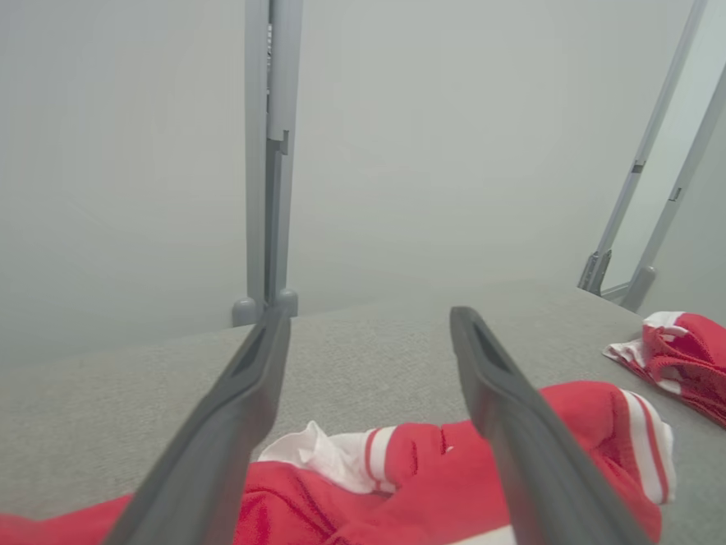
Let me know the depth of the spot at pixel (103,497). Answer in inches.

7.8 in

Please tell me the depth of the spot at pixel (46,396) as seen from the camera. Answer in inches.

10.6 in

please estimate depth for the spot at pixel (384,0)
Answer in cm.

58.3 cm

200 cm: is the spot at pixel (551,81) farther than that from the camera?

no

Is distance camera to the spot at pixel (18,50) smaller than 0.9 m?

yes

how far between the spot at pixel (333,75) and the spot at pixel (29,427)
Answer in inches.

21.4 in

